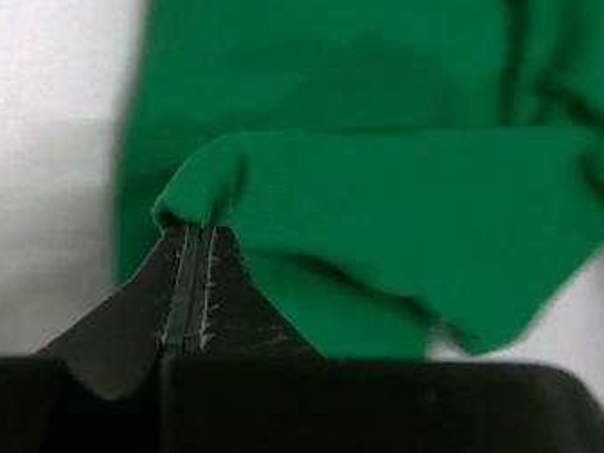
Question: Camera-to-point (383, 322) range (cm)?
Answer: About 27.6 cm from the camera.

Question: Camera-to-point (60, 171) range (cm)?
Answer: About 19.4 cm from the camera.

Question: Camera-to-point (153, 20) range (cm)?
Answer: About 20.2 cm from the camera.

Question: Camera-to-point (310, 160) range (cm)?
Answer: About 23.0 cm from the camera.

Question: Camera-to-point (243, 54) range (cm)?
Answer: About 21.9 cm from the camera.

